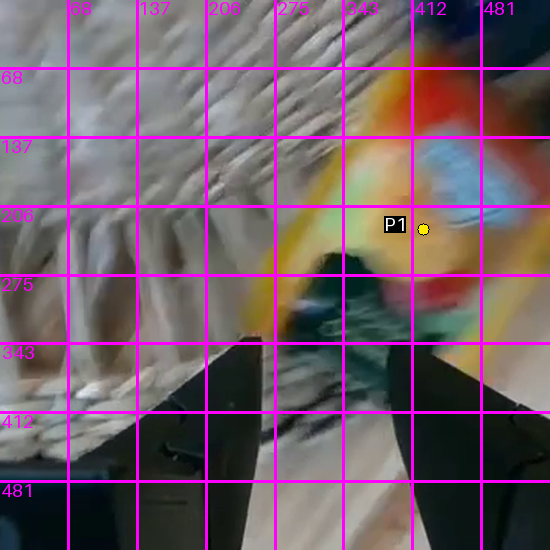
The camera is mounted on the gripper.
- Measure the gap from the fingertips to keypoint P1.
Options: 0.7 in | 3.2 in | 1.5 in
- 1.5 in
